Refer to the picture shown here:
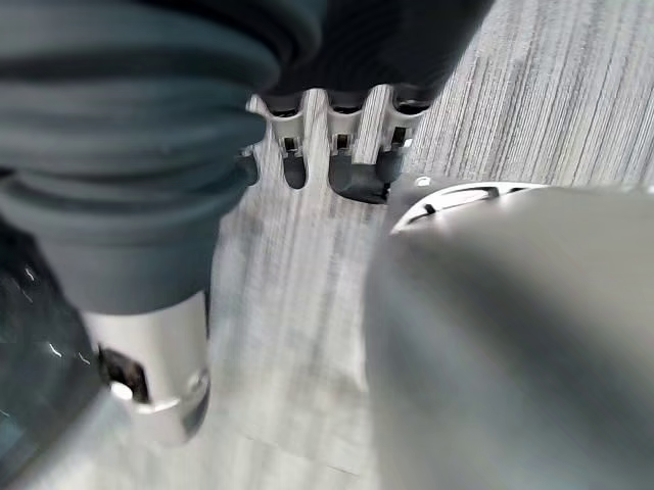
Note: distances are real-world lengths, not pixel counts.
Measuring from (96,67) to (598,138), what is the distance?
665 millimetres

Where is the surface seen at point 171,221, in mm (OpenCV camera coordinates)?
(-23, -6, 53)

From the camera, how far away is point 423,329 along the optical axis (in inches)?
5.67

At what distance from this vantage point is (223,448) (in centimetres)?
77.5

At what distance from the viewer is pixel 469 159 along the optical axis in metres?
0.536

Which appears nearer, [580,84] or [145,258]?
[145,258]

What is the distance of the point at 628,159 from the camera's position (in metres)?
0.482

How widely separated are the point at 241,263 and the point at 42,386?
357 mm

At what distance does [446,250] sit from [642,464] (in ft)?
0.403

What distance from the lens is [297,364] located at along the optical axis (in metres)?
0.682

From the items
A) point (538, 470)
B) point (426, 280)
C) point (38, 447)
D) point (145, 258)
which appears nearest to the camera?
point (145, 258)

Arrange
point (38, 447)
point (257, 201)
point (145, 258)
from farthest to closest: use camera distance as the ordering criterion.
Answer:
point (257, 201) > point (38, 447) > point (145, 258)

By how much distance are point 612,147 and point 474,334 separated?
0.567 m

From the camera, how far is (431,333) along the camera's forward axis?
0.139 m

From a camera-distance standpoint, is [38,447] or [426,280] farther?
[38,447]

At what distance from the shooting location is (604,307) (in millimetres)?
116

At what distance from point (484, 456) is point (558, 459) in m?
0.017

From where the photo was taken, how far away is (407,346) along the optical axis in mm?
144

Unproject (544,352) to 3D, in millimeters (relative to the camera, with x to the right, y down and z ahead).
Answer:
(78, 31, 108)

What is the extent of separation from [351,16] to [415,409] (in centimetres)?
11.7

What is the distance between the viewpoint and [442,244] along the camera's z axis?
0.613 feet

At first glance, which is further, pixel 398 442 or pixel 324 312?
pixel 324 312

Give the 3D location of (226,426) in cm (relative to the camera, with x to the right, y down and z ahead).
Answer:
(-19.8, 39.0, 75.9)
